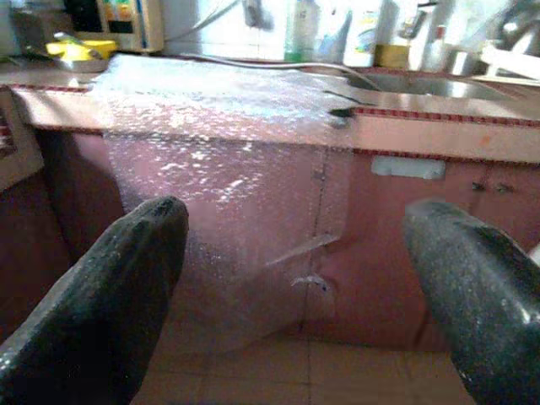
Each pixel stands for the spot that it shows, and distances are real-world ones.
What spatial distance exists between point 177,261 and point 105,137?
634 millimetres

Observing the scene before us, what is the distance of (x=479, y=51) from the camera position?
96.8 cm

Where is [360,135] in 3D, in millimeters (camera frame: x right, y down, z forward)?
(166, -112, 609)

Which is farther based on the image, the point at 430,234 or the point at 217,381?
the point at 217,381

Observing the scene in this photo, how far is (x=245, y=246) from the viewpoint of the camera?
724 mm

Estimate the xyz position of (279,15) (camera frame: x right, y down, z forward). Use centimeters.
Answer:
(3.6, -55.6, 103.3)

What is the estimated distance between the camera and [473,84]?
0.933 meters

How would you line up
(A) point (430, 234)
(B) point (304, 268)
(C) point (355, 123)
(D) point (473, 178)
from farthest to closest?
(B) point (304, 268), (D) point (473, 178), (C) point (355, 123), (A) point (430, 234)

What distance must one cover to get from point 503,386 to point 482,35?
3.834ft

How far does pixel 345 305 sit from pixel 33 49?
106.0 centimetres

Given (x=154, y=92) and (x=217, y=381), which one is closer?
(x=154, y=92)

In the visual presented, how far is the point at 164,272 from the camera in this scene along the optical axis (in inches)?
3.16

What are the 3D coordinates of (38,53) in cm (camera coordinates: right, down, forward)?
(-60.1, -37.8, 88.9)

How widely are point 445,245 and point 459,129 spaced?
0.609 metres

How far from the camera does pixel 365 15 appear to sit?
951 millimetres

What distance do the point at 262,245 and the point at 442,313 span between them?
25.70 inches

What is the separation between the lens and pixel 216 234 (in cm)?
70.9

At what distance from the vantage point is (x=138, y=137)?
2.087 feet

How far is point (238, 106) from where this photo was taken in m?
0.584

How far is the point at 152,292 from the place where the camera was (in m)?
0.074

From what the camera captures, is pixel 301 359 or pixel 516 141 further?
pixel 301 359

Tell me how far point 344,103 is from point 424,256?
21.13 inches

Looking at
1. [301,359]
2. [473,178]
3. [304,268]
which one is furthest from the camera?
[301,359]
